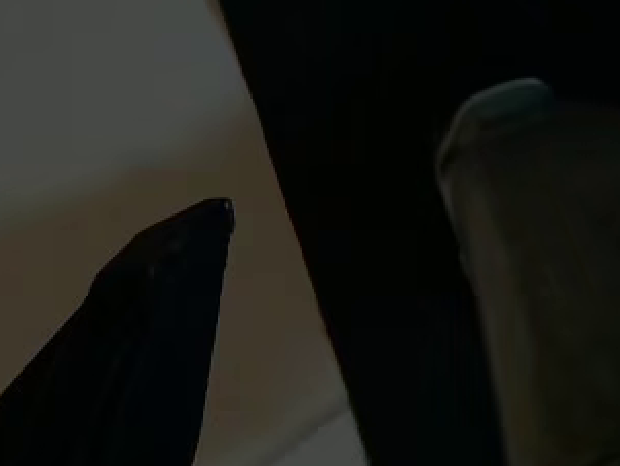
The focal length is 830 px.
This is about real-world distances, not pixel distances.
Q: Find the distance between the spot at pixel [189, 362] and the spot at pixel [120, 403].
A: 1.9 cm
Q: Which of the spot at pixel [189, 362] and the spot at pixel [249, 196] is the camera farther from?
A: the spot at pixel [249, 196]
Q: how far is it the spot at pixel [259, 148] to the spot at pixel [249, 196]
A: 3.7 cm
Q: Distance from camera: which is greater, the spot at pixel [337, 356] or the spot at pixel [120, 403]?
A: the spot at pixel [337, 356]
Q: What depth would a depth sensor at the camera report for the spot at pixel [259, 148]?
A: 61.4 cm
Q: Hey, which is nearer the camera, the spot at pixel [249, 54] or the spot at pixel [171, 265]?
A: the spot at pixel [171, 265]
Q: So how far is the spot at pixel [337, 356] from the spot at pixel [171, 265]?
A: 58.6 cm
